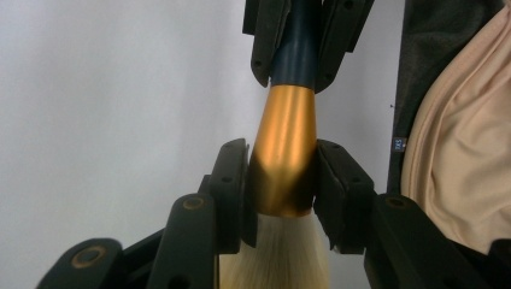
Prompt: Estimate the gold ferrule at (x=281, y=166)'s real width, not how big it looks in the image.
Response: 19 millimetres

